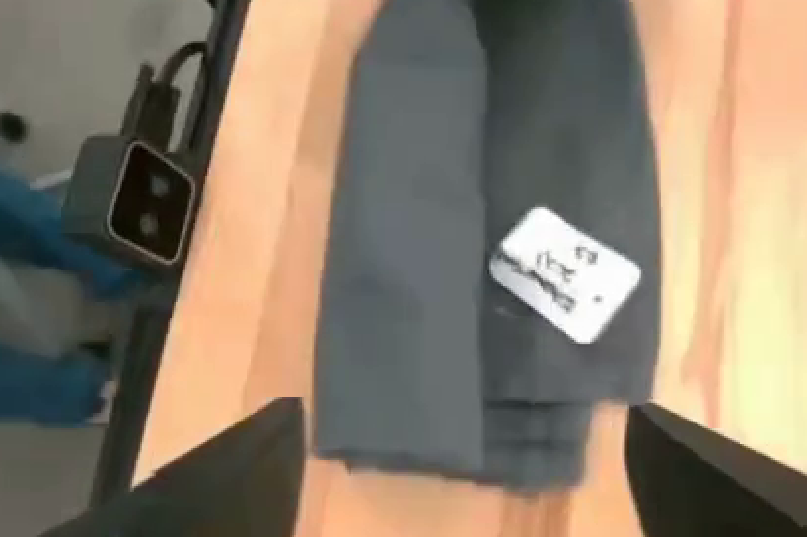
the way the white tag has to move sideways to be horizontally centred in the shot: left.
In the image, the sideways direction toward the cloth located at x=498, y=115 for the gripper is right.
Looking at the image, the cloth located at x=498, y=115 is positioned relative to the white tag in this vertical direction: up.
